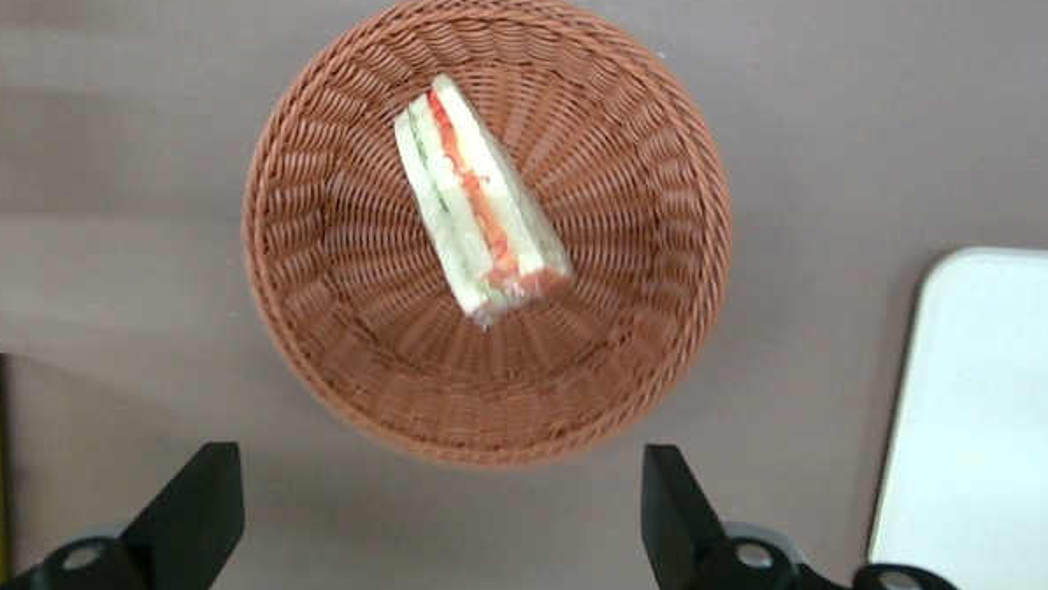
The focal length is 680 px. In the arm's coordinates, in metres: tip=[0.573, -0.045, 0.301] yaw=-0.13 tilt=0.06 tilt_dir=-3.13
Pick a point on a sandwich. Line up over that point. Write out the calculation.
Sandwich: at (502, 257)
Going straight down, the gripper lands at: (491, 280)
Offset right in the image ≈ 0.006 m
Offset up in the image ≈ 0.011 m
Image right, in the arm's axes = (cos(yaw), sin(yaw)) = (cos(-0.13), sin(-0.13)) = (0.992, -0.130)
Image up, in the arm's axes = (-sin(yaw), cos(yaw)) = (0.130, 0.992)
Move = offset right × image right + offset up × image up = 0.006 × (0.992, -0.130) + 0.011 × (0.130, 0.992) = (0.007, 0.010) m
New position = tip + move = (0.573, -0.045) + (0.007, 0.010) = (0.580, -0.035) m
Distance to move = √(0.007² + 0.010²) = 0.012 m
Already lined up (within 0.02 m)? 0.012 < 0.02, so yes
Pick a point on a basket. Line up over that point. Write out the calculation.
Basket: at (608, 139)
Going straight down, the gripper lands at: (491, 280)
Offset right in the image ≈ 0.068 m
Offset up in the image ≈ 0.064 m
Image right, in the arm's axes = (cos(yaw), sin(yaw)) = (cos(-0.13), sin(-0.13)) = (0.992, -0.130)
Image up, in the arm's axes = (-sin(yaw), cos(yaw)) = (0.130, 0.992)
Move = offset right × image right + offset up × image up = 0.068 × (0.992, -0.130) + 0.064 × (0.130, 0.992) = (0.076, 0.055) m
New position = tip + move = (0.573, -0.045) + (0.076, 0.055) = (0.649, 0.010) m
Distance to move = √(0.076² + 0.055²) = 0.094 m
Already lined up (within 0.02 m)? 0.094 ≥ 0.02, so no
